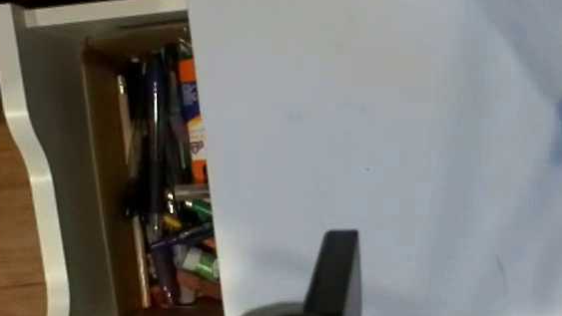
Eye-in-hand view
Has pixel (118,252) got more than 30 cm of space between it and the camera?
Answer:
Yep
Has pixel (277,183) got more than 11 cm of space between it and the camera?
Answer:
Yep
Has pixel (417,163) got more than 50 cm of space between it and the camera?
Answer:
Nope
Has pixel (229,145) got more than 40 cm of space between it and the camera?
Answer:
Nope
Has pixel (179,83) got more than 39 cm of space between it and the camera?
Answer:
Yep
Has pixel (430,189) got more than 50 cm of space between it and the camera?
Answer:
Nope
